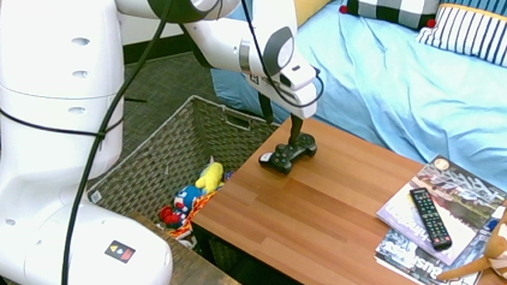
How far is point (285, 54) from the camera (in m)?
0.92
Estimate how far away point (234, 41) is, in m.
0.90
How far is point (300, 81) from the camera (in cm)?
100.2
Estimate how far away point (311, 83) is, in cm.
103.2
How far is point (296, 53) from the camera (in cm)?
102.1
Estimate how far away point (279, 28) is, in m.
0.91
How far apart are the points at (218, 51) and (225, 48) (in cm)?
1.6
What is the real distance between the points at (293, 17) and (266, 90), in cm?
20.6
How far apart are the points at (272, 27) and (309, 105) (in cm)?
20.1
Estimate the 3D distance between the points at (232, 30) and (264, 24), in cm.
6.1
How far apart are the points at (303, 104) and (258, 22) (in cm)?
20.1
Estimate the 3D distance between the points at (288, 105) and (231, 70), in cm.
18.1
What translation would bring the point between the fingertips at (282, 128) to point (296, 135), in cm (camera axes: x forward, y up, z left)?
-3.2, -1.9, -3.3
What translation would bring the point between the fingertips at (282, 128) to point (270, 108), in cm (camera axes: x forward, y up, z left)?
-0.7, 4.6, 2.8
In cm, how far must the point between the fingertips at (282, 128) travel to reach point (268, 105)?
6.5
